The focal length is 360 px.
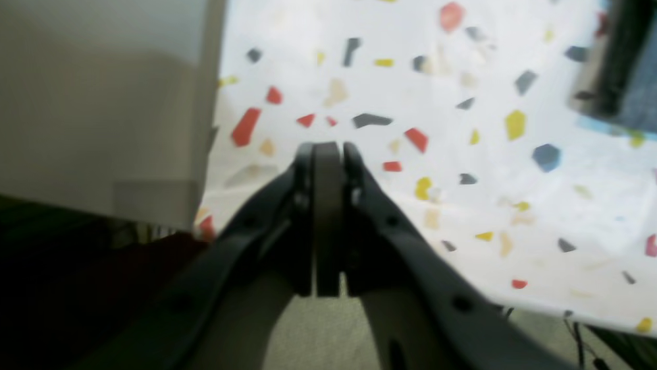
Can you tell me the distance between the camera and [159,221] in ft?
0.644

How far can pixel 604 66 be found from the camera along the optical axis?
171 millimetres

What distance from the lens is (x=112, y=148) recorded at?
190 millimetres

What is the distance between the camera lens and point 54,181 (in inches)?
7.68

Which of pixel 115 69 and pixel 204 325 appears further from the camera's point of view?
pixel 115 69

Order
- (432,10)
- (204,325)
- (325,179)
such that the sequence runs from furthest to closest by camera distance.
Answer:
1. (432,10)
2. (325,179)
3. (204,325)

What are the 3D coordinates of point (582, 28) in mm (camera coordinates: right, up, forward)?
(119, 73, 168)

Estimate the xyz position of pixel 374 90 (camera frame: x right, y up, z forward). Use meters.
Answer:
(0.023, 0.047, 0.179)

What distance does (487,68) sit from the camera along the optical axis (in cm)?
17.4

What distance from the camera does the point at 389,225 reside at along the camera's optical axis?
0.287 ft

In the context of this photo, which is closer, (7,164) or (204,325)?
(204,325)

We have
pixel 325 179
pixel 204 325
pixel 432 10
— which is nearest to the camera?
pixel 204 325

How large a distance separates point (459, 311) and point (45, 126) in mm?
223

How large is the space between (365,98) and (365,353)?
1.091 m

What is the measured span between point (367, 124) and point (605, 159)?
0.394ft

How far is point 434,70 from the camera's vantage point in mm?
176

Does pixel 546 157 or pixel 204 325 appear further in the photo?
pixel 546 157

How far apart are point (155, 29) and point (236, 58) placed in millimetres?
47

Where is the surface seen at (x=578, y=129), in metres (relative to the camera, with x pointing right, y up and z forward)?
(0.123, 0.027, 0.177)

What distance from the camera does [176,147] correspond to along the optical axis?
0.188m

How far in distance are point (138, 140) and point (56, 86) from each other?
0.051 meters

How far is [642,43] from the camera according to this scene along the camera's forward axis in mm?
165

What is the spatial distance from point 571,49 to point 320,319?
1061mm
